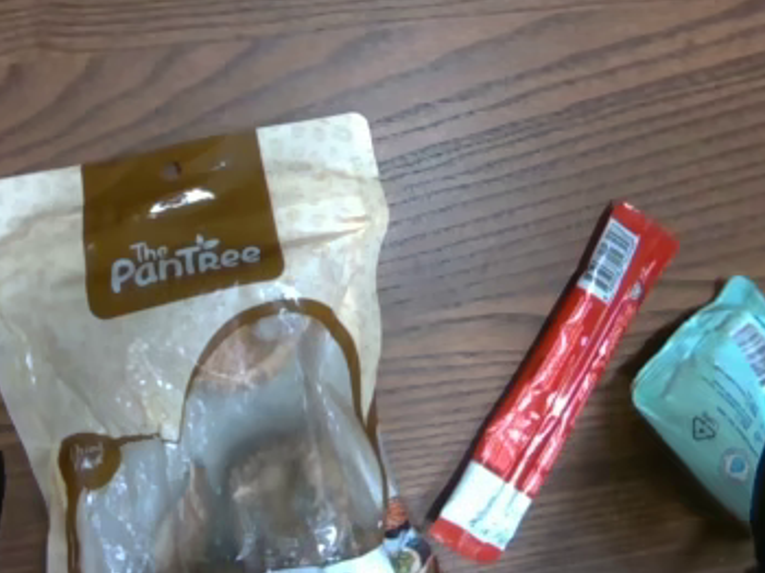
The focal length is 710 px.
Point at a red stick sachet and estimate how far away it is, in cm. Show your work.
Pixel: (532, 421)
Opposite edges: (459, 550), (648, 220)
Size in the image = sqrt((648 - 459)**2 + (550 - 220)**2) = 380 px
Real size ~ 15.6 cm
Distance from the camera = focal length * real size / size in the image = 710 * 15.6 / 380 = 29.1 cm
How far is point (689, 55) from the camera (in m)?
0.321
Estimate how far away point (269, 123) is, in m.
0.290
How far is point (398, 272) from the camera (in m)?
0.293
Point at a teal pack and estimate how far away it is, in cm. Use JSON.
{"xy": [722, 390], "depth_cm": 28.6}
